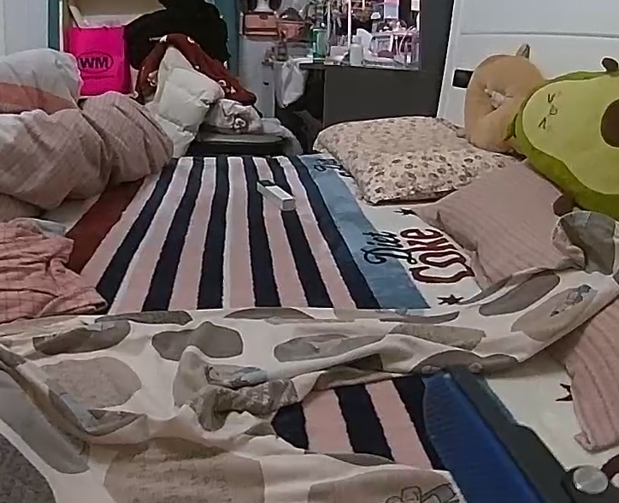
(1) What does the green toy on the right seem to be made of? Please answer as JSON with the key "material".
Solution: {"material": "soft plush fabric"}
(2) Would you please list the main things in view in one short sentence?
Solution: I can see a bed with a striped blanket, a spotted sheet, pillows, plush toys, bundled bedding, a bright pink bag and a small white box-shaped object.
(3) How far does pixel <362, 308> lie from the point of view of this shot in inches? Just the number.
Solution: 26.5
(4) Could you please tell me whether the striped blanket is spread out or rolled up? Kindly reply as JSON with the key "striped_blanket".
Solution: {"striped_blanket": "spread out"}
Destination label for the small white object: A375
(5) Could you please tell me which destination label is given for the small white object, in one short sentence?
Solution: The destination label for the small white object is A375.
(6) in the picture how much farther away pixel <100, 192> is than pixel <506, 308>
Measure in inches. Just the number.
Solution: 17.0
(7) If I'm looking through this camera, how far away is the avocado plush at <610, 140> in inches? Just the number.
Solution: 29.5
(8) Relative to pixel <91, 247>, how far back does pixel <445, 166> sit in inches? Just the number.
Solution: 13.7
